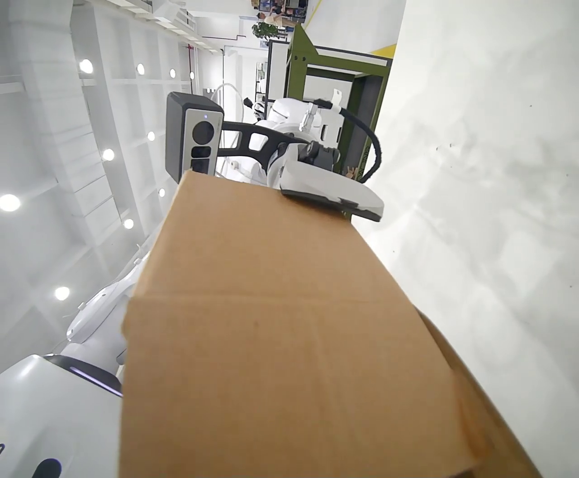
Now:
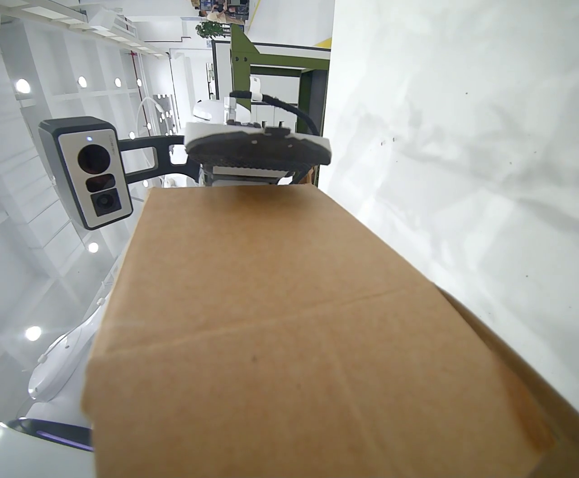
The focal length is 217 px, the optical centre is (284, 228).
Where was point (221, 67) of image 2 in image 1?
[274, 67]
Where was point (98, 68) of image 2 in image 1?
[157, 58]
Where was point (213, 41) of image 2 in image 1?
[270, 41]
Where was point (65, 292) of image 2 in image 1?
[97, 260]
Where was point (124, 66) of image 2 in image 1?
[180, 58]
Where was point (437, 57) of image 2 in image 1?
[502, 75]
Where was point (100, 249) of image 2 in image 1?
[134, 226]
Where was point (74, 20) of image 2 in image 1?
[140, 9]
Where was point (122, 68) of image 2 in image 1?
[178, 60]
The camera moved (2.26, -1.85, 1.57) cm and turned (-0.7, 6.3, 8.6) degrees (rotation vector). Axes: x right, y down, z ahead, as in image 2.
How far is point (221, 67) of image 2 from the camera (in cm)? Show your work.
Match in image 1: (274, 67)
Lens distortion: small
Corrected for the turn = (274, 67) rotated by (0.7, -6.3, -8.6) degrees = (225, 65)
Shift in x = 225 - 221 = 4 px, too small to triangulate
Estimated depth ≈ 121.4 cm
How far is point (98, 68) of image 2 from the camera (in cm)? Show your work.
Match in image 1: (157, 58)
Lens distortion: too large to triangulate
Estimated depth ≈ 423.2 cm
